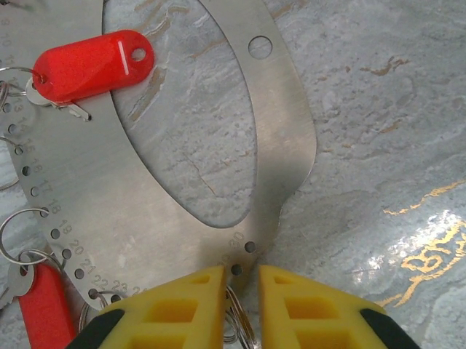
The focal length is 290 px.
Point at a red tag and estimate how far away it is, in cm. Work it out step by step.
Pixel: (91, 67)
Opposite edges: (34, 83), (151, 48)
Size in the image = √((151 − 34)² + (83 − 48)²) = 122 px
True size ≈ 5.0 cm
Distance = focal length × true size ÷ size in the image = 290 × 5.0 ÷ 122 = 11.9 cm
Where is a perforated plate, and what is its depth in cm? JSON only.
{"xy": [124, 232], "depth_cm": 11.4}
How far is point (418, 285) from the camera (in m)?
0.098
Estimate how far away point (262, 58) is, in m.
0.108
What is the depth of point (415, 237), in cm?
9.8
